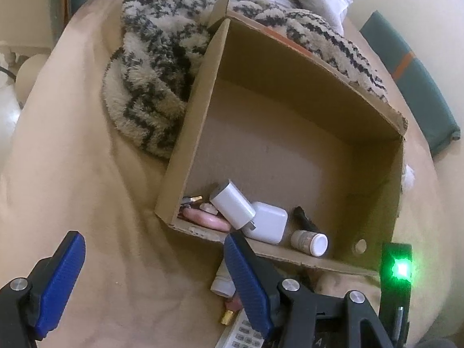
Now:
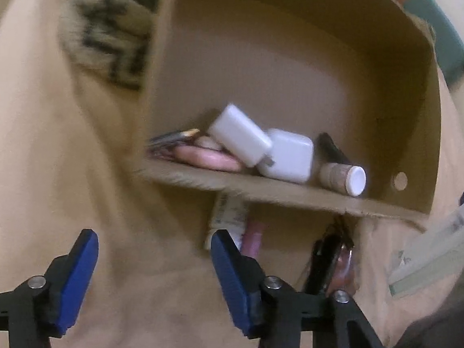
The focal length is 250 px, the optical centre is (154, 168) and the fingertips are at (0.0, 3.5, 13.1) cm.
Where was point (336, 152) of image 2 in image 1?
[306, 222]
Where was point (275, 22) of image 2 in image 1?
[274, 115]
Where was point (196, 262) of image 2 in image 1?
[190, 294]
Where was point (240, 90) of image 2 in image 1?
[238, 168]
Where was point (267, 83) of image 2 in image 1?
[258, 165]
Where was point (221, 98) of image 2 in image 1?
[222, 174]
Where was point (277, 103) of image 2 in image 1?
[264, 181]
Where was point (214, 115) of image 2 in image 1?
[214, 188]
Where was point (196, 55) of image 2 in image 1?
[208, 138]
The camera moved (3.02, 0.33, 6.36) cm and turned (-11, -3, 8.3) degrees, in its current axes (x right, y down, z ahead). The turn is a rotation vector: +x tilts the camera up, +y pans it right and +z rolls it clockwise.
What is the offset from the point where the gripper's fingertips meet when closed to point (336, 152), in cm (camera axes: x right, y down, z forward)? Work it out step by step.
In image 1: (306, 222)
Lens distortion: too large to triangulate
Depth ~ 19.6 cm
Right of the camera ~ 17.7 cm
Down from the camera ~ -1.5 cm
From the fingertips = (right, down, depth) - fingertips = (17.7, -1.5, 19.6) - (0.0, 3.5, 13.1) = (17.7, -5.0, 6.5) cm
Would closing now pinch that exact spot? no
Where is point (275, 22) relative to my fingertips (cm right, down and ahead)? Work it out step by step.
In image 1: (274, 115)
Lens distortion: too large to triangulate
Depth ~ 19.6 cm
Right of the camera ~ 12.1 cm
Down from the camera ~ -14.5 cm
From the fingertips = (right, down, depth) - fingertips = (12.1, -14.5, 19.6) - (0.0, 3.5, 13.1) = (12.1, -18.0, 6.5) cm
Would closing now pinch that exact spot? no
